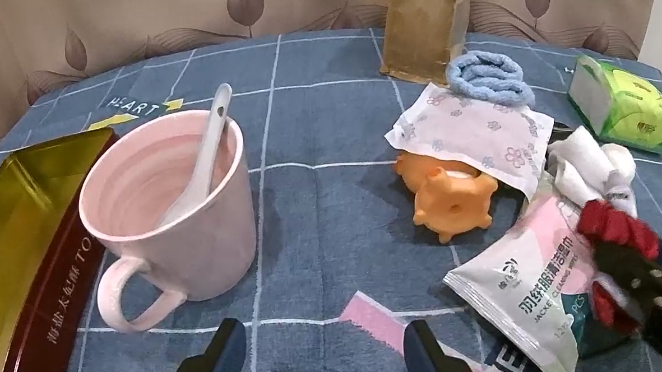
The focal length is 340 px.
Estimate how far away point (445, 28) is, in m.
0.269
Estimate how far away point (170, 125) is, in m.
0.188
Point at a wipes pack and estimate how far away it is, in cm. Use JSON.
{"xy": [526, 288], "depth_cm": 15.6}
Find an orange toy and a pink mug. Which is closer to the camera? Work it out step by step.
Orange toy: pixel (447, 205), depth ~ 18.4 cm
Pink mug: pixel (167, 205), depth ~ 21.0 cm
Depths: 18.4 < 21.0
Answer: orange toy
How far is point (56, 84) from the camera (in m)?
0.423
